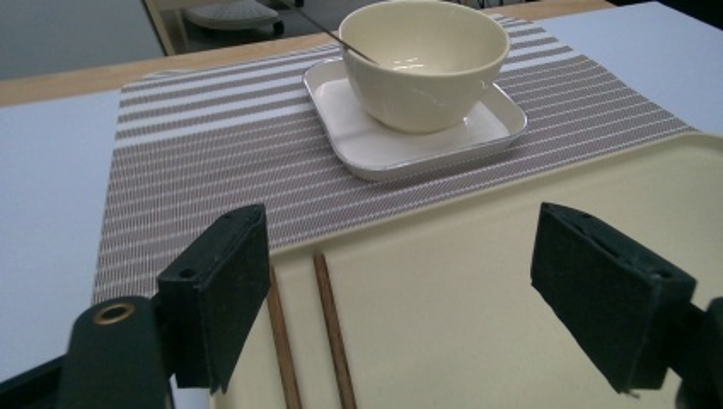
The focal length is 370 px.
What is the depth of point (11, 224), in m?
0.235
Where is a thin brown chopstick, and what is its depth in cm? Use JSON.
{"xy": [319, 259], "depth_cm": 21.0}
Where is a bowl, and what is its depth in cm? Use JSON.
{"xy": [435, 45], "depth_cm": 31.0}
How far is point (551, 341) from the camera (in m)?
0.183
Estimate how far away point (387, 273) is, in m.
0.208
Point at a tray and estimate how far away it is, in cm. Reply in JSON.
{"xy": [382, 154], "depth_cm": 27.4}
